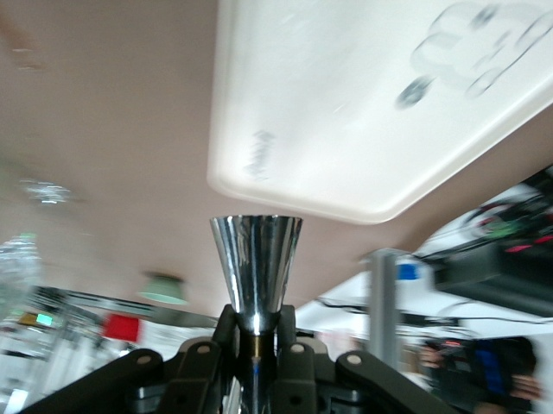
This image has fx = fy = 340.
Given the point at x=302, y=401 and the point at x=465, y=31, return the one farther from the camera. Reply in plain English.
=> The point at x=465, y=31 lies farther out.
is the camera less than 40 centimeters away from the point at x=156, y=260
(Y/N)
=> N
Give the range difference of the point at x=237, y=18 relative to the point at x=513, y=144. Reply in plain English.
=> Estimated -7 centimeters.
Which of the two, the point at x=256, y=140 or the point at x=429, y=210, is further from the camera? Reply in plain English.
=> The point at x=429, y=210, it's more distant.
